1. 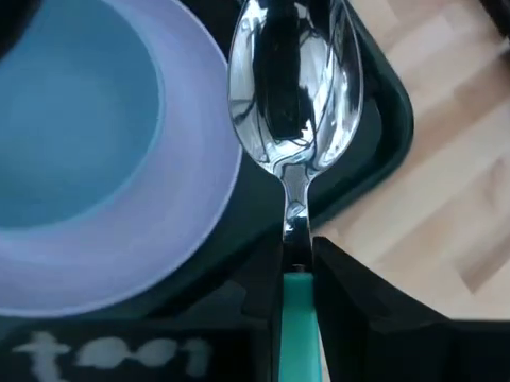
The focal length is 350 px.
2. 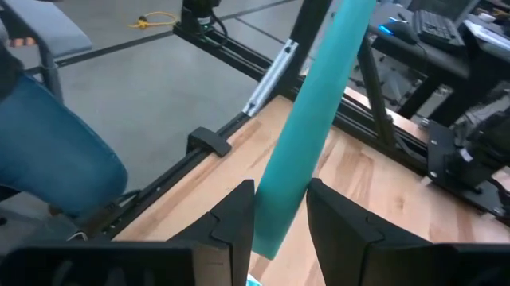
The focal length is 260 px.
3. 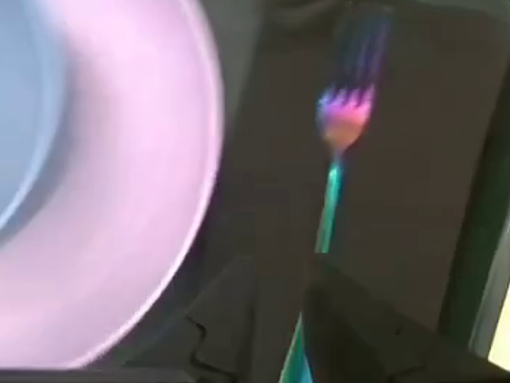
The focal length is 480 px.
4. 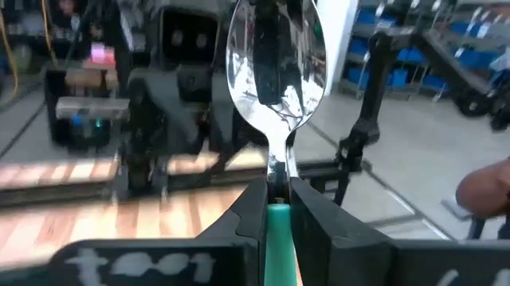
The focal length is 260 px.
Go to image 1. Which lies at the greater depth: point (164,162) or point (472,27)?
Point (472,27).
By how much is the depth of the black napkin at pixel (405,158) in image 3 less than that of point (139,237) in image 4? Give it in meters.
0.27 metres.
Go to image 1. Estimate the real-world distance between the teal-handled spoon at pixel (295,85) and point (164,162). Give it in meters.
0.19 metres.
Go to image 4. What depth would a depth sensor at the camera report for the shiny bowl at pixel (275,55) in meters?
0.11 metres.
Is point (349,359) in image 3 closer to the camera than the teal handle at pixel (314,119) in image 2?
Yep.
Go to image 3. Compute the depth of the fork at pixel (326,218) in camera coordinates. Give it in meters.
0.24 metres.
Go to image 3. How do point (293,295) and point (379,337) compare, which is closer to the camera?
Point (379,337).
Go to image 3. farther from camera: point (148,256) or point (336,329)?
Point (148,256).
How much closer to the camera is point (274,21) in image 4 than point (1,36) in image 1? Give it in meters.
0.12 metres.
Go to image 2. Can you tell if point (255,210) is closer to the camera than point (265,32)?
Yep.
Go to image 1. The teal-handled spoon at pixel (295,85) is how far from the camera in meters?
0.10 metres.
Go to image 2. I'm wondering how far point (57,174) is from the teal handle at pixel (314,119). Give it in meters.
0.63 metres.
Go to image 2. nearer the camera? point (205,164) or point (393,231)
Point (393,231).
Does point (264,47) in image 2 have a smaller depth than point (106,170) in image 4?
Nope.
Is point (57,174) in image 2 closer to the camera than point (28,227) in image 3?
Nope.
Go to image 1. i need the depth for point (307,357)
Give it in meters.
0.09 metres.
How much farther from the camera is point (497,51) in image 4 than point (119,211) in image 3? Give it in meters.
4.27 metres.
